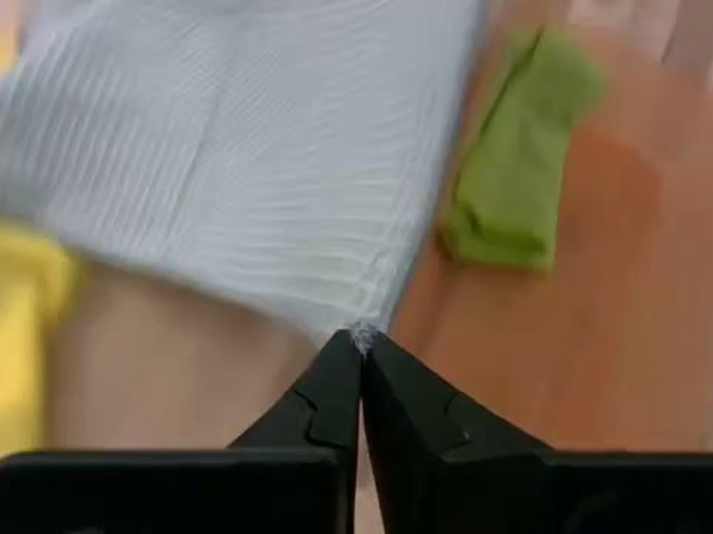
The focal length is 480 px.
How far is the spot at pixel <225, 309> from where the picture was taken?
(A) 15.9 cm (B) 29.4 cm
B
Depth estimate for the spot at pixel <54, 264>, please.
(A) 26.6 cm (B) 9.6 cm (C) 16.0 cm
A
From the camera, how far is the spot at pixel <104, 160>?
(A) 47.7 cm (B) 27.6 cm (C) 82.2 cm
B
